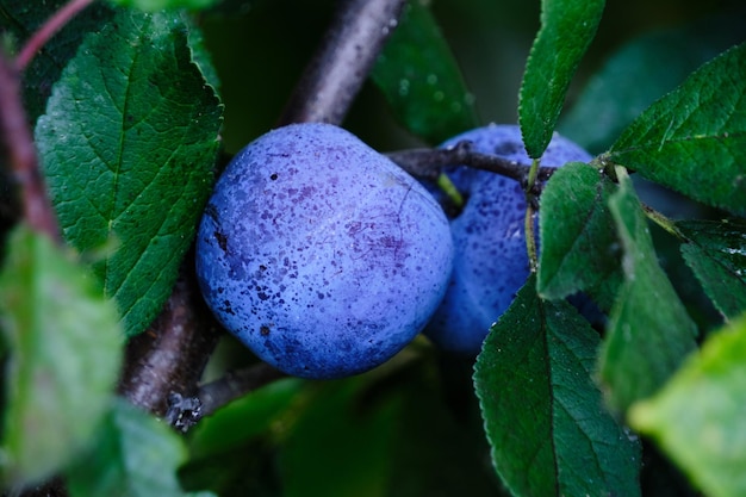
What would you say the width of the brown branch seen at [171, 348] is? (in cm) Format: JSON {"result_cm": 1.1}
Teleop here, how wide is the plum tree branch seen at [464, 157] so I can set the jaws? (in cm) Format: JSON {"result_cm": 0.4}
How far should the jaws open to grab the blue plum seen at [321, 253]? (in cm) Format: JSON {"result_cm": 3.4}
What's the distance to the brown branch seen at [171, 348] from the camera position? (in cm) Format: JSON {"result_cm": 18.9}
